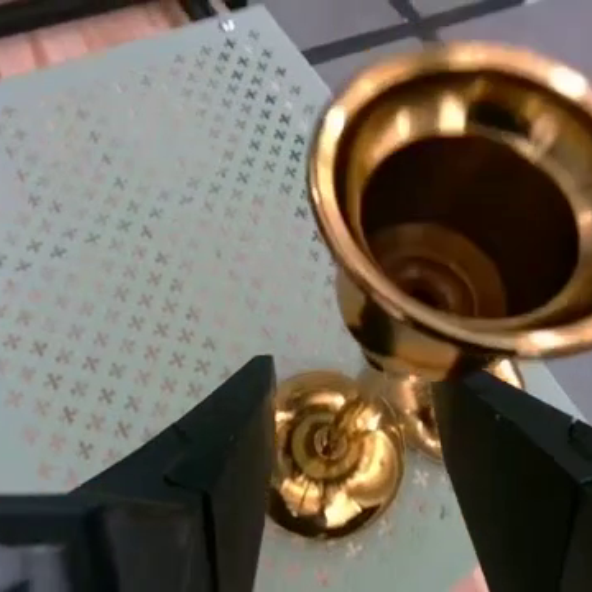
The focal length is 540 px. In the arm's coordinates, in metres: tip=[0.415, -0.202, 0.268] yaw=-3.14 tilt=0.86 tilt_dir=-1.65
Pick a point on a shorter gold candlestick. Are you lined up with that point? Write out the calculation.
Shorter gold candlestick: pixel (331, 467)
Going straight down, the gripper lands at: (368, 387)
Error right in the picture ≈ 0.007 m (measured parallel to the ground, though from here the point appears left of the landing spot)
Error up in the picture ≈ 0.005 m (measured parallel to the ground, though from here the point appears below the landing spot)
Picture right, in the arm's axes = (cos(yaw), sin(yaw)) = (cos(-3.14), sin(-3.14)) = (-1.000, -0.002)
Picture up, in the arm's axes = (-sin(yaw), cos(yaw)) = (0.002, -1.000)
Move = error right * picture right + error up * picture up = 0.007 * (-1.000, -0.002) + 0.005 * (0.002, -1.000) = (-0.007, -0.005) m
New position = tip + move = (0.415, -0.202) + (-0.007, -0.005) = (0.408, -0.207) m
Length of the move = sqrt((-0.007)^2 + (-0.005)^2) = 0.009 m
Lined up (within 0.02 m)? 0.009 < 0.02, so yes
